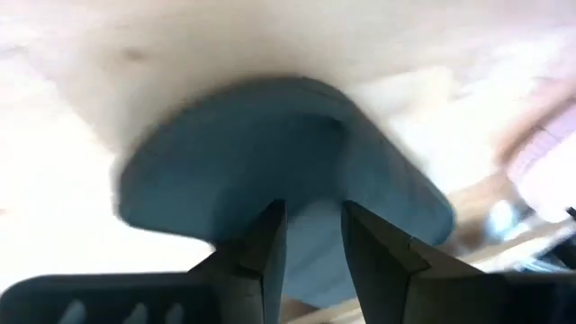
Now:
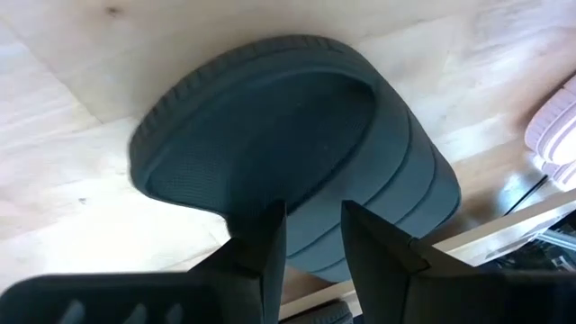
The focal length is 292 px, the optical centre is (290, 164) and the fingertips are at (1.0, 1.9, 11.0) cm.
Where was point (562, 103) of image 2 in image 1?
[539, 141]
